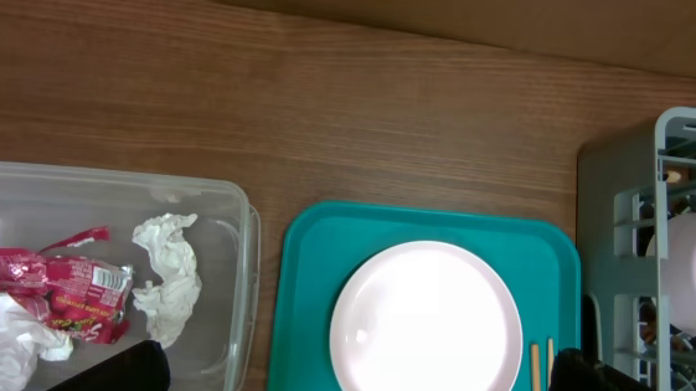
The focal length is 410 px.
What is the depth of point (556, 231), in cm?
41.6
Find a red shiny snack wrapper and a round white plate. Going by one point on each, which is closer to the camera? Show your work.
Red shiny snack wrapper: pixel (68, 288), depth: about 36.4 cm
Round white plate: pixel (424, 329), depth: about 40.1 cm
Compare the depths: 36.4 < 40.1
Closer: red shiny snack wrapper
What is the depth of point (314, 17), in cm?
44.9
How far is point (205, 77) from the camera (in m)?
0.431
